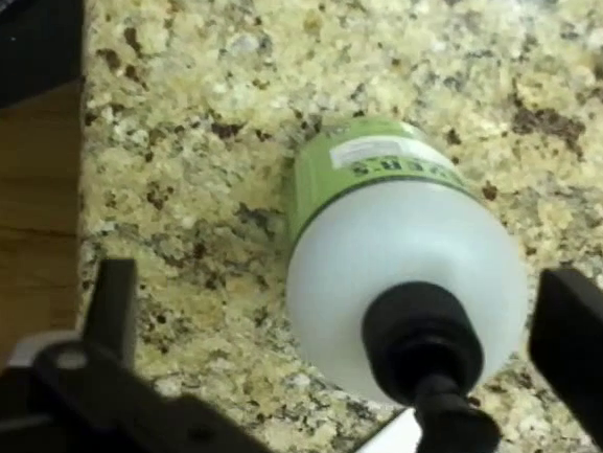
what's the real distance point (277, 205) to the countertop at (202, 35)
(in inches) Round it. Just the number.
3
Tell me the distance from the camera to the bottle at (400, 252). (in inches) Round it. Just the number.
8
